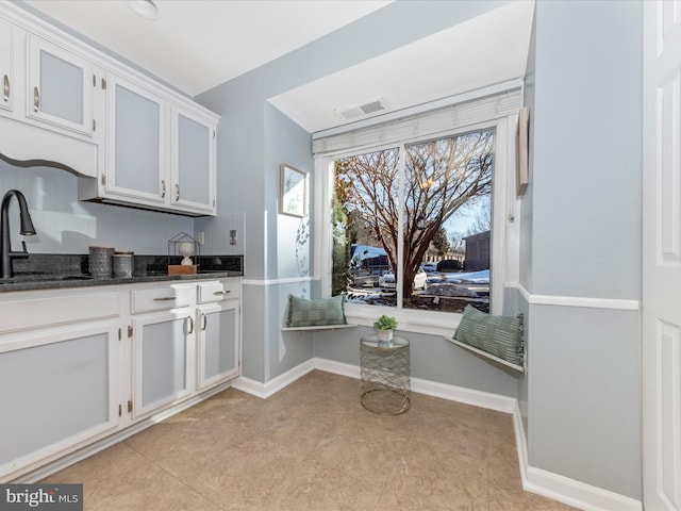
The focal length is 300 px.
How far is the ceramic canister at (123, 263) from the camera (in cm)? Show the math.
Edges: (123, 251), (123, 278)
Actual size ~ 17.9 cm
Size in the image = 278 - 251 = 27 px
Depth = focal length * actual size / size in the image = 300 * 17.9 / 27 = 198.9 cm
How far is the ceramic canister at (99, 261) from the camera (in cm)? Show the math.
Edges: (101, 246), (101, 277)
Actual size ~ 20.1 cm
Size in the image = 277 - 246 = 31 px
Depth = focal length * actual size / size in the image = 300 * 20.1 / 31 = 194.5 cm
